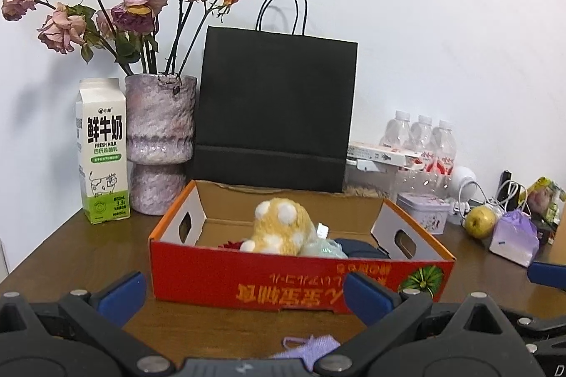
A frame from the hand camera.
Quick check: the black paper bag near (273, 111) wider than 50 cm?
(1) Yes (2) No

(2)

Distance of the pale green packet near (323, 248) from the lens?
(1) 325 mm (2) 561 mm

(1)

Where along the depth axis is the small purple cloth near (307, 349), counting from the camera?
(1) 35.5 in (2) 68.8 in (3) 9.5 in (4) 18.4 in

(3)

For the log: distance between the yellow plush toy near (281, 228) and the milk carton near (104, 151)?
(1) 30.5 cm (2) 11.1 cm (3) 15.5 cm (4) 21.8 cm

(1)

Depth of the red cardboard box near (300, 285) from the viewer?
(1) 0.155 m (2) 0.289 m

(2)

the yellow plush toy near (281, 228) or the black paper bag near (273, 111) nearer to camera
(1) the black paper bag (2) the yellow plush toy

(2)

